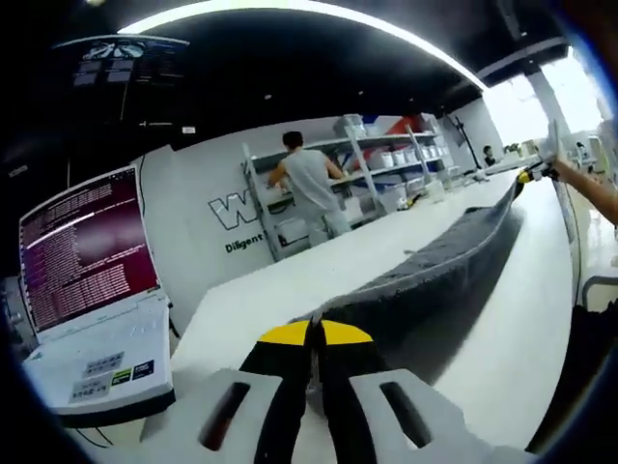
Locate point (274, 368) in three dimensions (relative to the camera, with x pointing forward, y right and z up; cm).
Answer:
(7.0, -1.6, -5.6)

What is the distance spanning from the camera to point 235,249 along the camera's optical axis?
103.33 inches

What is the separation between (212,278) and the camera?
7.946 ft

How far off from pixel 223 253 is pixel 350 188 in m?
2.245

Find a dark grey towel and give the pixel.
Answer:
(445, 253)

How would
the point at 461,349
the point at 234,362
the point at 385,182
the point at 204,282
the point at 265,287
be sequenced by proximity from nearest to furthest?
1. the point at 461,349
2. the point at 234,362
3. the point at 265,287
4. the point at 204,282
5. the point at 385,182

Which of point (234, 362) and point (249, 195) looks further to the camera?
point (249, 195)

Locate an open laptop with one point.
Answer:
[92, 289]

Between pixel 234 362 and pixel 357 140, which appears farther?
pixel 357 140

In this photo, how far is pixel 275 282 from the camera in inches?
27.90

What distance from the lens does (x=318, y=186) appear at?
2.004 m

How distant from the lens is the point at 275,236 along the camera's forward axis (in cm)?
226.1

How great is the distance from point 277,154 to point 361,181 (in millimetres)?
1663

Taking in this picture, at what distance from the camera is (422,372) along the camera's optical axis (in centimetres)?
14.1

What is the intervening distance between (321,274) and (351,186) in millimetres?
2966

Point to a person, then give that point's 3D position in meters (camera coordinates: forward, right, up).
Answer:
(311, 188), at (2.004, -0.015, 0.423)

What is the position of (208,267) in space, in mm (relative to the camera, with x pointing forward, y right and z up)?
(2413, -1374, -465)

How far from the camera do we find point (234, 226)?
264.8 centimetres

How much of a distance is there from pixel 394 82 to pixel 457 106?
3.203 metres

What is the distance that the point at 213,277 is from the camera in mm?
2432

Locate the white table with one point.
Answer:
(319, 271)
